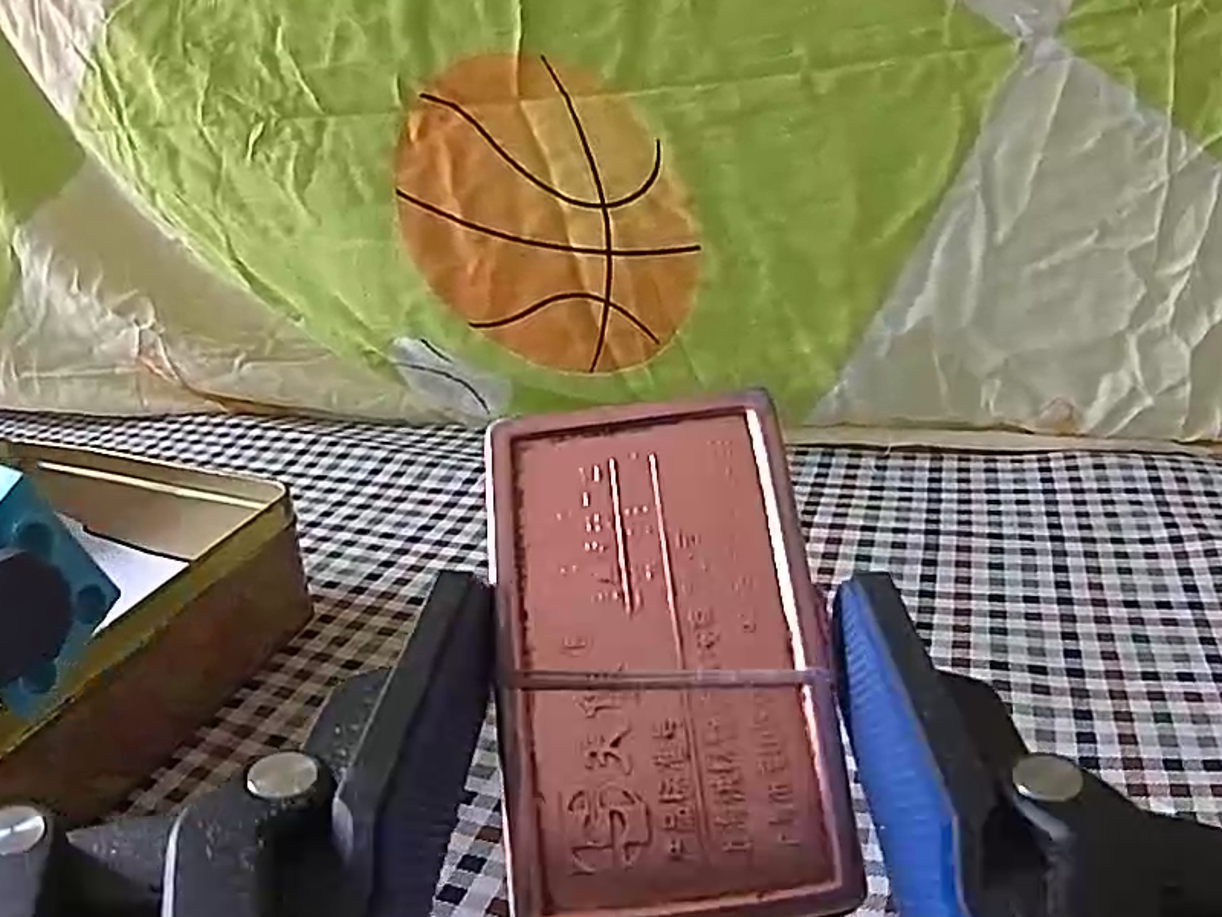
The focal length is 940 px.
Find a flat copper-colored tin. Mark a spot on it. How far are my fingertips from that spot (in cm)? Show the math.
Where the fingertips would meet: pixel (664, 611), depth: about 12.9 cm
Flat copper-colored tin: pixel (671, 662), depth: about 11.0 cm
Ahead = object depth - fingertip depth = 11.0 - 12.9 = -1.9 cm
Right of the fingertips: about 0.1 cm
Down from the fingertips: about 0.1 cm
Total distance = sqrt(ahead^2 + right^2 + down^2) = sqrt((-1.9)^2 + 0.1^2 + 0.1^2) = 1.9 cm
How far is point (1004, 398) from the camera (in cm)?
44.4
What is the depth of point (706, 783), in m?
0.102
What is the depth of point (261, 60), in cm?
44.9
